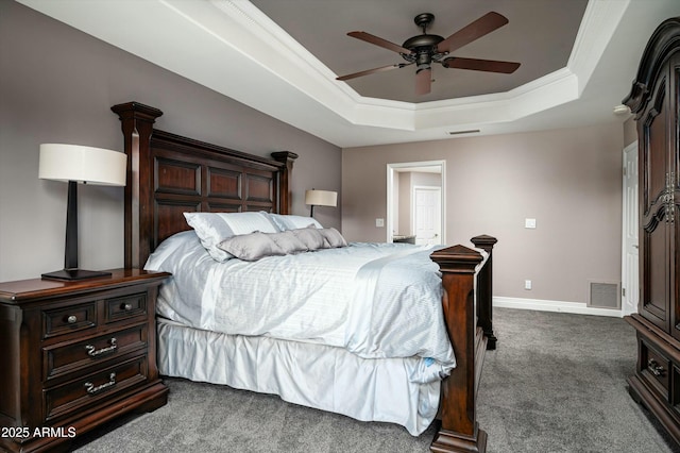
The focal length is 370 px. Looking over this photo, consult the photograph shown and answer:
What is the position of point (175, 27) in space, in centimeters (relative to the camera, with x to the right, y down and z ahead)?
(-104, -126, 233)

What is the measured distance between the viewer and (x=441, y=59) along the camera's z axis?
299 cm

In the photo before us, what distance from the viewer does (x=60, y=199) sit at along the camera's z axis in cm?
223

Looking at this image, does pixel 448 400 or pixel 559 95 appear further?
pixel 559 95

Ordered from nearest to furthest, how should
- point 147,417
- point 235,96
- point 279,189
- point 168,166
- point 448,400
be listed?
point 448,400 < point 147,417 < point 168,166 < point 235,96 < point 279,189

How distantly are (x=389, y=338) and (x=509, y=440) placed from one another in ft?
2.56

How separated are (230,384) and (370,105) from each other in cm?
362

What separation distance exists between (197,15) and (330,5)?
2.98 ft

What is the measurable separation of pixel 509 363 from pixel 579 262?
102 inches

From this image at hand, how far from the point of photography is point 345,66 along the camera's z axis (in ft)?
11.9

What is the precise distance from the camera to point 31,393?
5.18ft

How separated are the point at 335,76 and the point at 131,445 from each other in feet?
11.5

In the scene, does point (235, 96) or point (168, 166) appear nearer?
point (168, 166)

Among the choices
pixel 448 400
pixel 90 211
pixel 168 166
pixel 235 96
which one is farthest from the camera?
pixel 235 96

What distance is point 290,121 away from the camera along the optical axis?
446 cm

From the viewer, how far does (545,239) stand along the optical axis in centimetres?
486

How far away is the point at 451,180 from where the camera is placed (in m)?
5.35

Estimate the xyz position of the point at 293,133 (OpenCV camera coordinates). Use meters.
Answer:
(-0.59, -1.18, 4.67)

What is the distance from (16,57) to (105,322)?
5.02 ft

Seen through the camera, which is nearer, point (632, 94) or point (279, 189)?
point (632, 94)

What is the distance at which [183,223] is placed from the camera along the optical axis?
9.75ft

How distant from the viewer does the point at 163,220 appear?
9.14 ft

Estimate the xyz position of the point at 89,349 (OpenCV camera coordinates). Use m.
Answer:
(-1.23, 0.61, 1.82)
